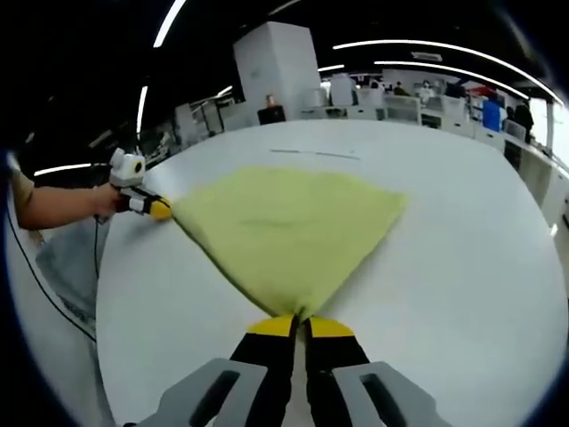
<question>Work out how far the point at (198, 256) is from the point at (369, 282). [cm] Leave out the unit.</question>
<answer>18.6</answer>
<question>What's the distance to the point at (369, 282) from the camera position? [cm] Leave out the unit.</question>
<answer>13.8</answer>
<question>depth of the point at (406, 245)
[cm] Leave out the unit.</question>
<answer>15.9</answer>
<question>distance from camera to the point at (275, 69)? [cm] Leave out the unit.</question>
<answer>210.2</answer>
